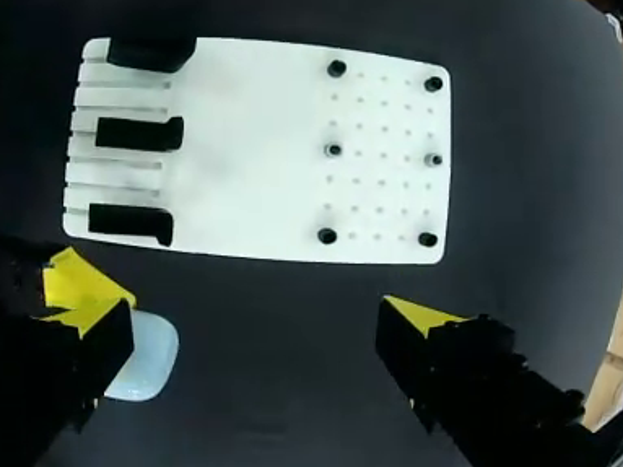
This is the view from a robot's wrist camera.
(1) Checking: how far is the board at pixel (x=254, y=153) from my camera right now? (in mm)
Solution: 230 millimetres
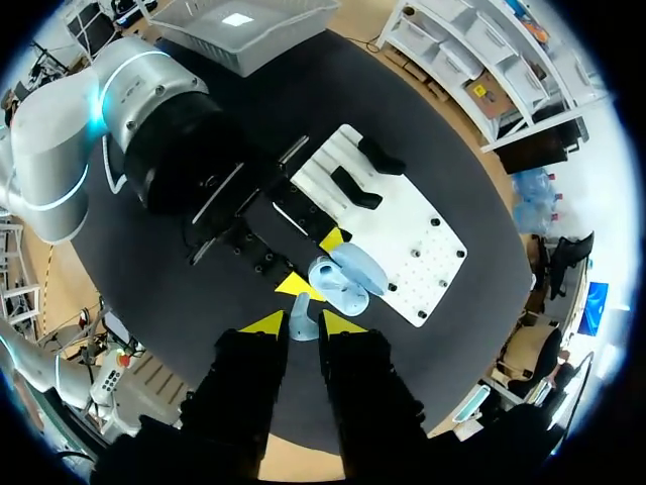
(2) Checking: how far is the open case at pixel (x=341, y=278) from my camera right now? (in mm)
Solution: 143 millimetres
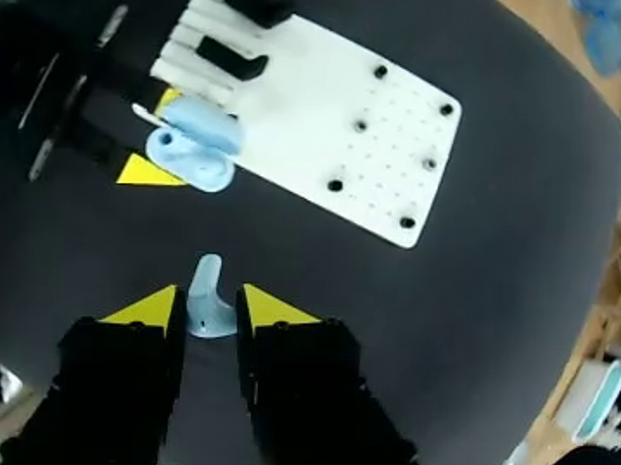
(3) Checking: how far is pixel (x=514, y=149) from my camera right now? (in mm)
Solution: 372 millimetres
